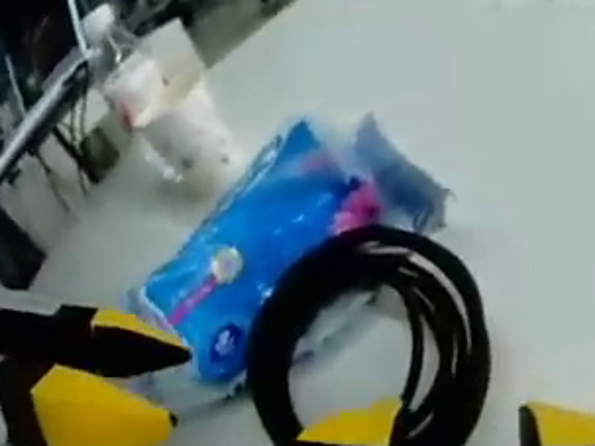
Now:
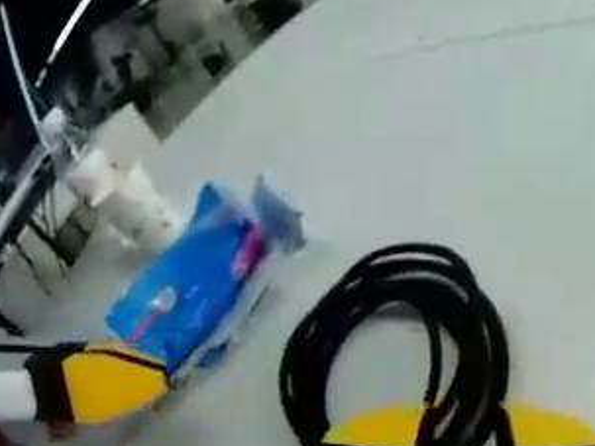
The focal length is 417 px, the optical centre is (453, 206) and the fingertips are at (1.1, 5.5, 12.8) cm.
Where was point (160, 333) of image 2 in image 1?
[216, 308]
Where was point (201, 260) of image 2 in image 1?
[281, 217]
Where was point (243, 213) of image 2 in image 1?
[349, 166]
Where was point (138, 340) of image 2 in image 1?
[184, 315]
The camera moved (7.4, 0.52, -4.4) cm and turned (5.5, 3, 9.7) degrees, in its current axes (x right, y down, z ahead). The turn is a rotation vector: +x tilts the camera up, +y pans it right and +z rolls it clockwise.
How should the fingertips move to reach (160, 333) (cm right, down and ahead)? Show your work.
Match in image 1: (216, 308)
Lens distortion: too large to triangulate
Depth ≈ 21.1 cm
Right of the camera ≈ -19.0 cm
Down from the camera ≈ 8.2 cm
From the fingertips = (right, down, depth) - fingertips = (-19.0, 8.2, 21.1) - (1.1, 5.5, 12.8) = (-20.1, 2.7, 8.3) cm
Between the fingers? no
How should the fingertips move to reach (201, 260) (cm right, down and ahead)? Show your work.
Match in image 1: (281, 217)
Lens distortion: too large to triangulate
Depth ≈ 24.4 cm
Right of the camera ≈ -17.1 cm
Down from the camera ≈ 3.7 cm
From the fingertips = (right, down, depth) - fingertips = (-17.1, 3.7, 24.4) - (1.1, 5.5, 12.8) = (-18.2, -1.8, 11.6) cm
Between the fingers? no
